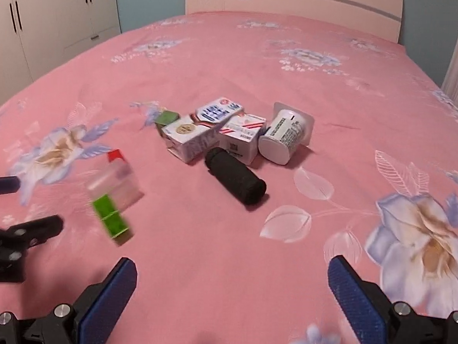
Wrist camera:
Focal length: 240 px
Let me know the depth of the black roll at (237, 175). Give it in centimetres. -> Approximately 26.7 cm.
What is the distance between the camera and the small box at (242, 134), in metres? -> Approximately 0.291 m.
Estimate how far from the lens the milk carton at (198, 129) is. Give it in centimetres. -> Approximately 31.1 cm.
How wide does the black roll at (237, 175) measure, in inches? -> Approximately 1.4 in.
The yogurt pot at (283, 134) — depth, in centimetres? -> Approximately 28.9 cm.
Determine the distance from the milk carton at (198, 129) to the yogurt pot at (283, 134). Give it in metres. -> Approximately 0.113 m.
